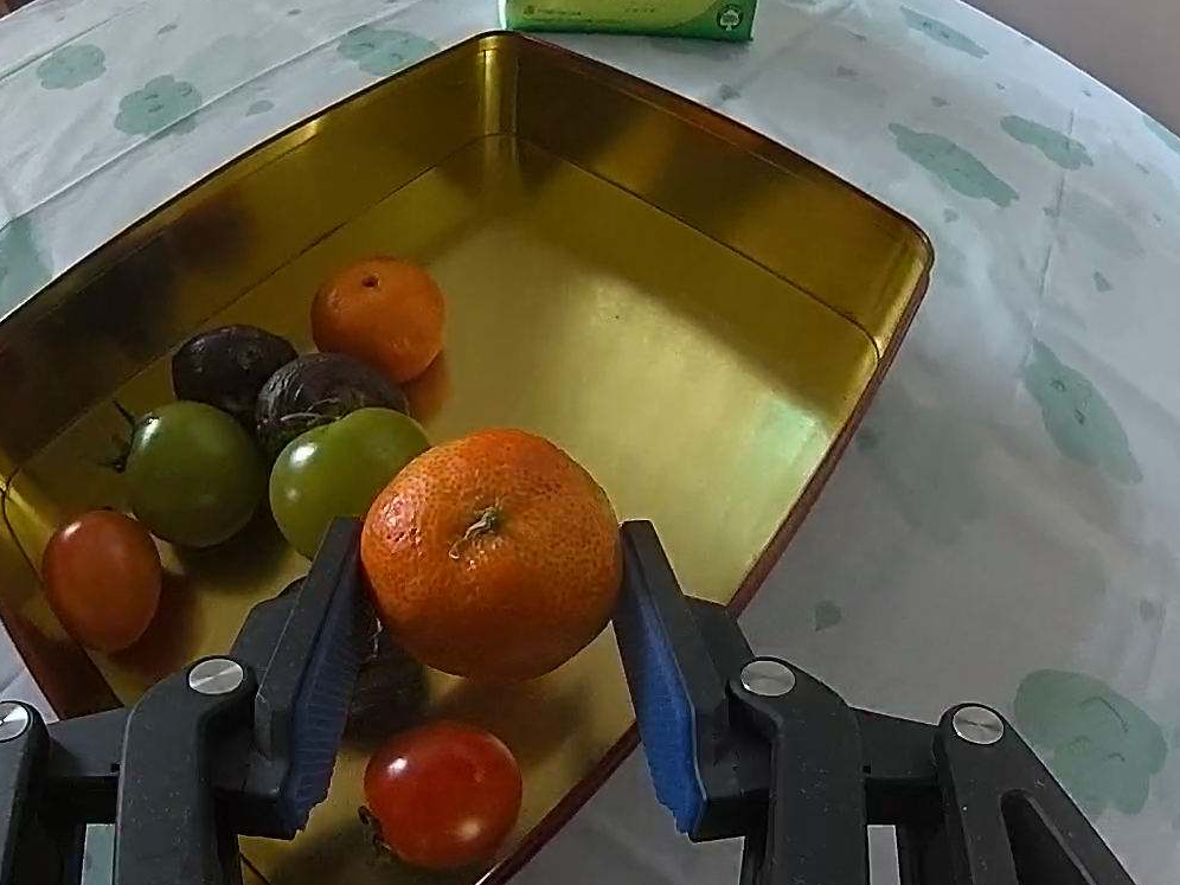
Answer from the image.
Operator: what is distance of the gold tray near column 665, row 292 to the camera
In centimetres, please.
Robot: Roughly 23.5 cm.
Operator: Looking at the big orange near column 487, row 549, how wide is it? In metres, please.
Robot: Around 0.037 m, I'd say.
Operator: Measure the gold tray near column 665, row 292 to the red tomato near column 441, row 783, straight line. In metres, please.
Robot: About 0.167 m, straight-line.
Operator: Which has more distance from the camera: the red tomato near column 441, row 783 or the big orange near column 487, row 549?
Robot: The red tomato.
